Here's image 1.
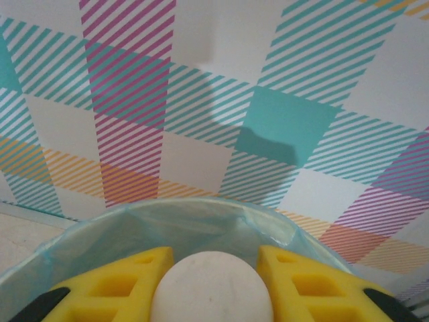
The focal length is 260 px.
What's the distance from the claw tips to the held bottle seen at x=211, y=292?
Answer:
2.6 cm
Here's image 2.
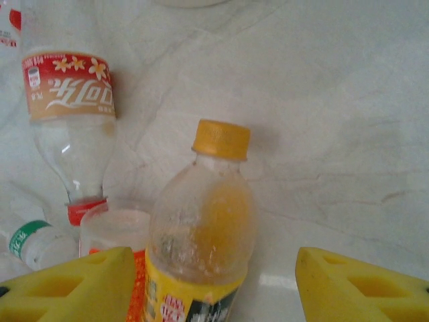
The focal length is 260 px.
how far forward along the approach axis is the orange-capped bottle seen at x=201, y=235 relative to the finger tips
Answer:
3.6 cm
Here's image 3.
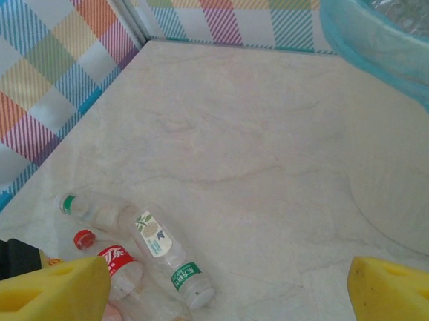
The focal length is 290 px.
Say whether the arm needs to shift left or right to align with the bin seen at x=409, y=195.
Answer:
right
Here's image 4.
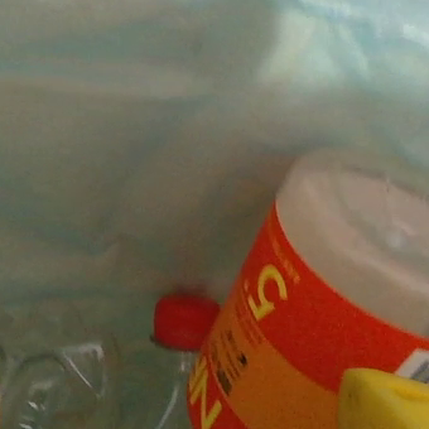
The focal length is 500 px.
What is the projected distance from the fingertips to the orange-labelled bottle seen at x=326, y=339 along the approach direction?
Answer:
1.7 cm
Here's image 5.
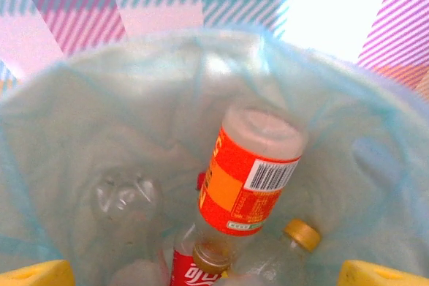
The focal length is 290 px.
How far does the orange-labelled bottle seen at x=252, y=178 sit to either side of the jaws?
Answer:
right: 3.1 cm
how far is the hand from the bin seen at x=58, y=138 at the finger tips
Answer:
15.6 cm
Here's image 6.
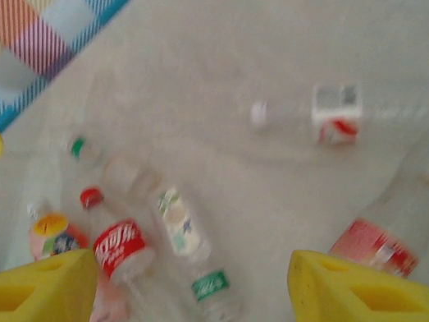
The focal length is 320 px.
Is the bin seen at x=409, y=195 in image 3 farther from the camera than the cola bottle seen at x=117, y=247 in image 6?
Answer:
no
